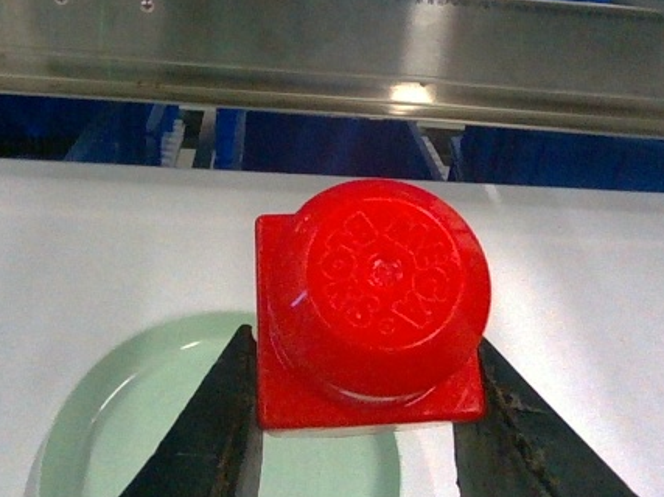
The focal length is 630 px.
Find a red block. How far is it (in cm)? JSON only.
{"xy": [375, 286], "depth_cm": 7.4}
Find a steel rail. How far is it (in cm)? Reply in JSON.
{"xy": [258, 38], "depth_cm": 42.4}
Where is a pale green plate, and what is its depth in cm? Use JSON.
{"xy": [134, 440], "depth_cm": 33.0}
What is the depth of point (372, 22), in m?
0.421
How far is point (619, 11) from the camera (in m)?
0.427
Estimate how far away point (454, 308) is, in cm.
7.5
